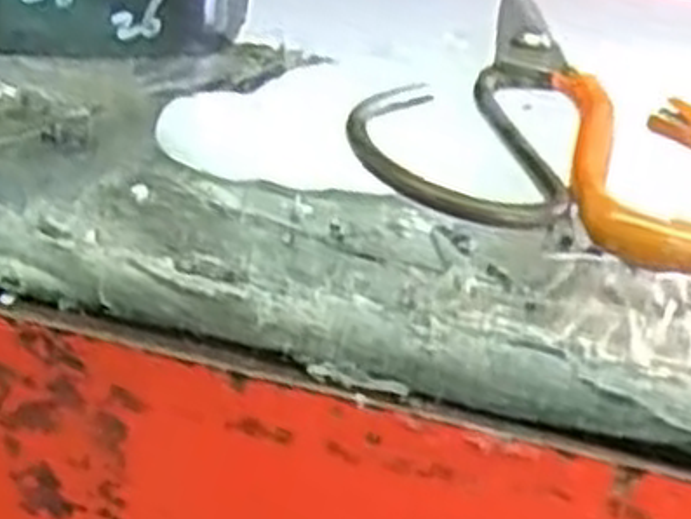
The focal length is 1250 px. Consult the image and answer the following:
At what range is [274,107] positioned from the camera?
1.063 feet

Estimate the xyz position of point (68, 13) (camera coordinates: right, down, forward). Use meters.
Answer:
(-0.089, -0.079, 0.399)

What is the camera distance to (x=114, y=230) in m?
0.274

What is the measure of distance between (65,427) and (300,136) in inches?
3.95

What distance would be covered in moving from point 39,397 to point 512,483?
0.102 meters

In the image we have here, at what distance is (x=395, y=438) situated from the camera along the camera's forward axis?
0.830ft

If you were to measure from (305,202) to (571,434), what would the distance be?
96 millimetres

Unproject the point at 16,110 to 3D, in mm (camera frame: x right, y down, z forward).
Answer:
(-74, -34, 277)

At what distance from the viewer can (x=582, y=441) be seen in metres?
0.248

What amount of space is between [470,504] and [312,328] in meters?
0.049

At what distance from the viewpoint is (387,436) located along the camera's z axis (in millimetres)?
253

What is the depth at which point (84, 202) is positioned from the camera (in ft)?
0.942

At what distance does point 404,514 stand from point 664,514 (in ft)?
0.168

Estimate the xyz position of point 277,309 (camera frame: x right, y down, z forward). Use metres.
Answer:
(-0.014, 0.010, 0.253)

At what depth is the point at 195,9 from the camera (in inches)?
16.94

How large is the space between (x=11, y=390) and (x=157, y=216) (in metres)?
0.052

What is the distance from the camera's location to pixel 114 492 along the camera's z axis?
0.272 meters

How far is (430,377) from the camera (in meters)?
0.251
